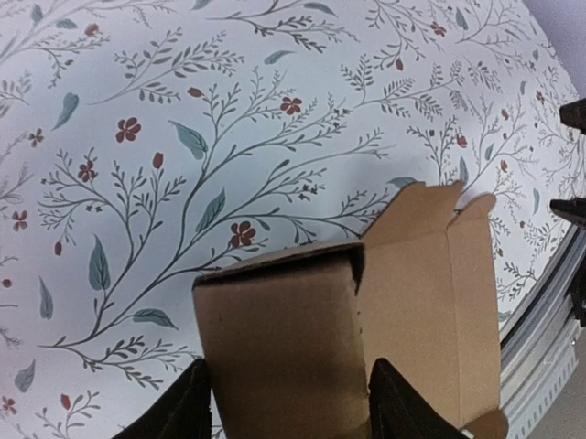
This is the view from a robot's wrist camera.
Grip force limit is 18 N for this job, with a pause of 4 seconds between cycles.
Which of these two is further from the camera: pixel (27,201), pixel (285,24)? -> pixel (285,24)
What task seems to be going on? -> packaging
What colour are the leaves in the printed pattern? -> grey-green
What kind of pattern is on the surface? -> floral
How far away does the plain brown paper box at (430,293) sit from the point where this was shot? -> 20 cm
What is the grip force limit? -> 18 N
